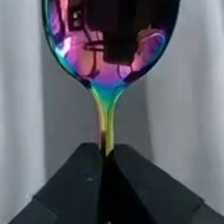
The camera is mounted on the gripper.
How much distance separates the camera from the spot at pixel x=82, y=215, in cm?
7.0 cm.
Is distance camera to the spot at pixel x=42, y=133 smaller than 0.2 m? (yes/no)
Yes.
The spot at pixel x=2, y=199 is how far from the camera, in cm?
12.5 cm.
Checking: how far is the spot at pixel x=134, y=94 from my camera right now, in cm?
14.9 cm.
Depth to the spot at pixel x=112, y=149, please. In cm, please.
10.1 cm.
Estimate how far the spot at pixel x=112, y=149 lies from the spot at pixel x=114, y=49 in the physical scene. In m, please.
0.025 m.
